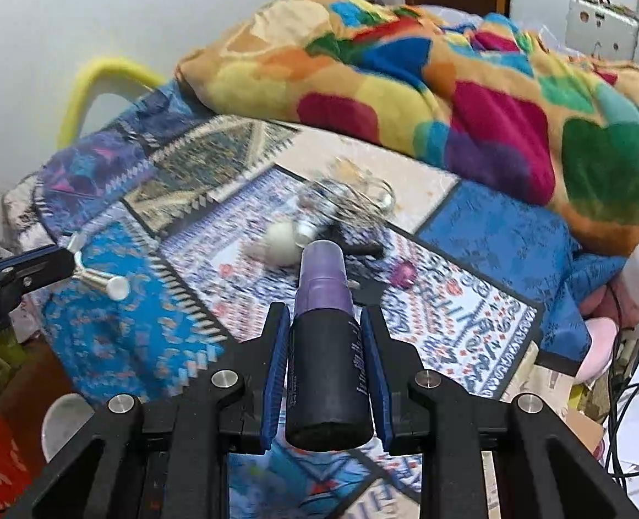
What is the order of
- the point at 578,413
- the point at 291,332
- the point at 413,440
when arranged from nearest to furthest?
the point at 413,440 → the point at 291,332 → the point at 578,413

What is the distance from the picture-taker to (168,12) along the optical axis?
3.297ft

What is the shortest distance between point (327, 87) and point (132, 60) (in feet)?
3.466

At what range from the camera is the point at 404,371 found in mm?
82

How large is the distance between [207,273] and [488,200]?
0.285 metres

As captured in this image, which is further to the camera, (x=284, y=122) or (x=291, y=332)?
(x=284, y=122)

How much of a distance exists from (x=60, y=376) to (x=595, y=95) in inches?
52.09

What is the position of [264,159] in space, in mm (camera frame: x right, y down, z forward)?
(-69, -123, 406)

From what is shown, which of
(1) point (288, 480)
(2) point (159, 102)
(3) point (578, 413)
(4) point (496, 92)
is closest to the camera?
(1) point (288, 480)

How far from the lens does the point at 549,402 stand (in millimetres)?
217

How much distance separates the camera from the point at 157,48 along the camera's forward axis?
1061 mm

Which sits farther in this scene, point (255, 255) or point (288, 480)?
point (255, 255)

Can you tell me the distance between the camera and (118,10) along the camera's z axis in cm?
83.4

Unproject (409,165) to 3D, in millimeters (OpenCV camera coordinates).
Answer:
(101, -104, 360)

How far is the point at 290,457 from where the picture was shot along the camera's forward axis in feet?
0.642

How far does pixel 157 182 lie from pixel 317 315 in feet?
1.309

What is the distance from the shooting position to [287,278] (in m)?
0.288

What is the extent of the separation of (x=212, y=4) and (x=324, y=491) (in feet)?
5.437

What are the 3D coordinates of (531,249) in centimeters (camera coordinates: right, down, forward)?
(19.6, -0.6, 26.9)

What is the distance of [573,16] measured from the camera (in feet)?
2.936

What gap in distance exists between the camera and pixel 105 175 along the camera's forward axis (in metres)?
0.422

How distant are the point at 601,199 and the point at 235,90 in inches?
23.30
